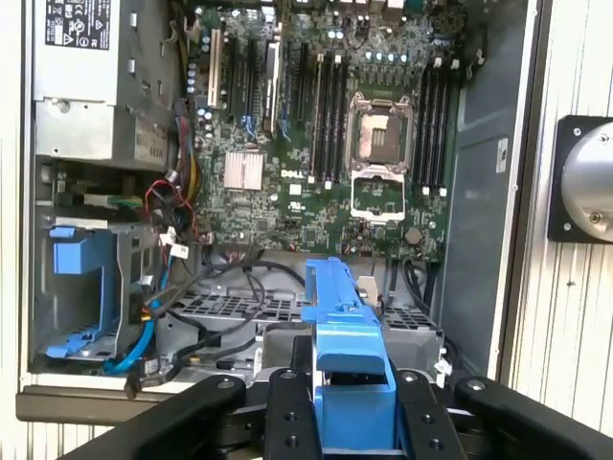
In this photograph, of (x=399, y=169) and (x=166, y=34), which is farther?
(x=399, y=169)

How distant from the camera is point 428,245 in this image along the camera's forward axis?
0.478m

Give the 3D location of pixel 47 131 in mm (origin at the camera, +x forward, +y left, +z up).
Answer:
(311, 215, 86)

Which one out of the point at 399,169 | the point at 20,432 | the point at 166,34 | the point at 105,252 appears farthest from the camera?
the point at 20,432

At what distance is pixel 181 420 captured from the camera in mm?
92

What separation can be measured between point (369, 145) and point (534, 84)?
0.185 m

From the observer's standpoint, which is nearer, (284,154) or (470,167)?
(470,167)

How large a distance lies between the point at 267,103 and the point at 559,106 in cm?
38.2

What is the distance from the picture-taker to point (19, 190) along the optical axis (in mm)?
314

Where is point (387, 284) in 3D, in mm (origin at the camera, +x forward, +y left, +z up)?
(502, -107, -64)

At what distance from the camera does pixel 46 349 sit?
33.9cm

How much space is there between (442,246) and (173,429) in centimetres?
43.3

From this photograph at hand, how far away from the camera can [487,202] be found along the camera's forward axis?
1.222 ft

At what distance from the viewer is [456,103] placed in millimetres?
459

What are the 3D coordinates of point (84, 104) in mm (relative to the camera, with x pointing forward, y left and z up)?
(310, 183, 108)

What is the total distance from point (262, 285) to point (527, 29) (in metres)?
0.382

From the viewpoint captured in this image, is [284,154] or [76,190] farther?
[284,154]

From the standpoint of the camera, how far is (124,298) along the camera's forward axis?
0.349 metres

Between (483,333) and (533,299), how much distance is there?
0.211 metres

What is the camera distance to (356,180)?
0.465 metres

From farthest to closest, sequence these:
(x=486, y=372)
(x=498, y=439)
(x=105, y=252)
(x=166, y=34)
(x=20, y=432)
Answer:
(x=20, y=432) > (x=166, y=34) > (x=105, y=252) > (x=486, y=372) > (x=498, y=439)

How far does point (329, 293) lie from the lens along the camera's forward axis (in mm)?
163

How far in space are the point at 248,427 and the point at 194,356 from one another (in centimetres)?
30.1
